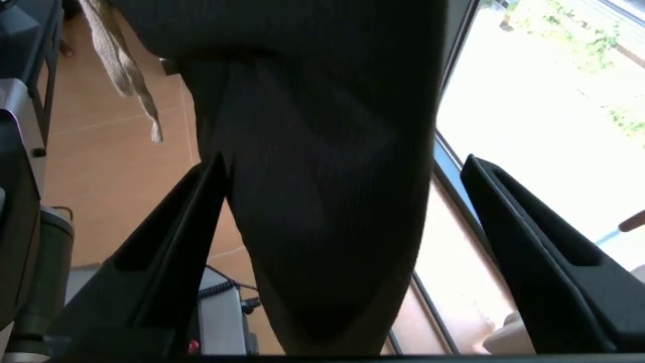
depth of point (49, 239): 37.3 cm
point (32, 193) camera distance: 32.4 cm
point (128, 210) to point (24, 33) straight line: 95.4 cm
farther-by point (122, 172) vs point (445, 310): 21.6 cm
lens-to-point (463, 253) distance: 118.7 cm
